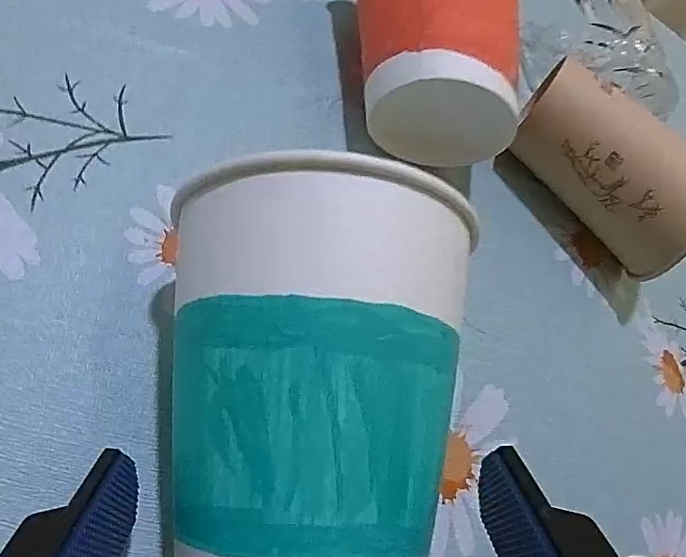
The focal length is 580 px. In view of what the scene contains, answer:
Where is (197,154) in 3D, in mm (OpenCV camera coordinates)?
(-47, -41, 184)

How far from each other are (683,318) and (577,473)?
13.3cm

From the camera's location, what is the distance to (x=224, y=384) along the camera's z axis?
103mm

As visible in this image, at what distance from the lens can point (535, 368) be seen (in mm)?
211

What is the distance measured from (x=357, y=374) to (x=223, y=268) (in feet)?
0.105

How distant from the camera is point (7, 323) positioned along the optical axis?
136mm

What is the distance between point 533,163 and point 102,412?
193 millimetres

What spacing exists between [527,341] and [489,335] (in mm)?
19

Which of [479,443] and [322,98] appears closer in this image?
[479,443]

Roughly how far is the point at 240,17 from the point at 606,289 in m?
0.200

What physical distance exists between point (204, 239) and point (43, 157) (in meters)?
0.084

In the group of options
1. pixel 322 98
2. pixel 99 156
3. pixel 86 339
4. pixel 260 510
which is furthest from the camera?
pixel 322 98

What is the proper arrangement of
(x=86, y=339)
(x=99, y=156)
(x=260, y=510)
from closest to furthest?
(x=260, y=510)
(x=86, y=339)
(x=99, y=156)

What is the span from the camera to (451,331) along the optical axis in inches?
4.64

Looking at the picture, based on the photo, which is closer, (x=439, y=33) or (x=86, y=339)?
(x=86, y=339)

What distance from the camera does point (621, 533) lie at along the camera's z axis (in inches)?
7.86

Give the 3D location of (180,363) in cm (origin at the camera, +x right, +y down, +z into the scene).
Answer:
(-3.3, 1.7, 11.4)

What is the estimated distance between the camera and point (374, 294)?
0.343ft

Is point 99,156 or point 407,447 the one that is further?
point 99,156

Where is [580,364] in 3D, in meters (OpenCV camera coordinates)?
(0.098, 0.034, 0.224)

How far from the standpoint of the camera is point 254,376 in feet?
0.331

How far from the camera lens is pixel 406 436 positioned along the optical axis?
0.344 feet

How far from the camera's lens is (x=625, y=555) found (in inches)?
7.73
